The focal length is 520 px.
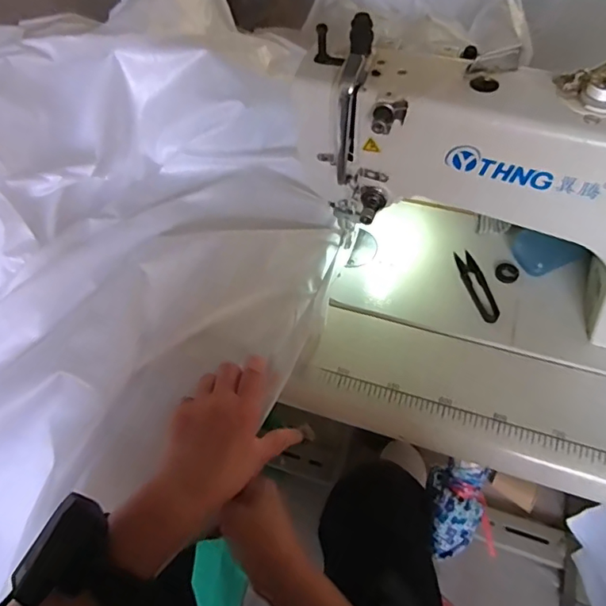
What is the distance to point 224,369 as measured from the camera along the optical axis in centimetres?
49.3

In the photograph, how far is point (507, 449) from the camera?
1.559ft

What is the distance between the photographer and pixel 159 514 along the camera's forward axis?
0.400 metres

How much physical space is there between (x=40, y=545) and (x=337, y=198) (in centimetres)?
39.3

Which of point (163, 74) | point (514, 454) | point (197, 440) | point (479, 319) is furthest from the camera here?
point (163, 74)

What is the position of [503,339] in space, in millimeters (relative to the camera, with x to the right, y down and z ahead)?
(206, 37, 530)

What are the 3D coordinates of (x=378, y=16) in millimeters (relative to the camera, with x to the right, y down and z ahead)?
(213, -807, 1450)

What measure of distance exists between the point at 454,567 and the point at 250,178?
3.072 ft

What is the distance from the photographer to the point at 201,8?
74.7 cm

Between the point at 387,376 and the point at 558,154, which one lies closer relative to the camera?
the point at 558,154

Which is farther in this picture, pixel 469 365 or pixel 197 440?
pixel 469 365

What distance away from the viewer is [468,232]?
61.0cm

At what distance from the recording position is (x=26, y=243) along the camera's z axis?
55.2 centimetres

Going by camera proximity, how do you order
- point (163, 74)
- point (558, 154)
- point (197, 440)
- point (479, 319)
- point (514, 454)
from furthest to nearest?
point (163, 74)
point (479, 319)
point (514, 454)
point (197, 440)
point (558, 154)

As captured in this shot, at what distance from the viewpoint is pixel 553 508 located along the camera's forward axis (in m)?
1.103

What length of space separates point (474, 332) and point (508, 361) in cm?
4.9

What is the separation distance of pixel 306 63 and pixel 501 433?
0.375 m

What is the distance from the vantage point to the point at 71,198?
61.4cm

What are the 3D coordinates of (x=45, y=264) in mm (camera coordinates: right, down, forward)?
(-280, -42, 560)

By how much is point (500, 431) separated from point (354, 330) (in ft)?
0.553

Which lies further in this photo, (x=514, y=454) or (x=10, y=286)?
(x=10, y=286)

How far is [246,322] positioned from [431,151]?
10.04 inches

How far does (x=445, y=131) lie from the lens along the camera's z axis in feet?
1.325
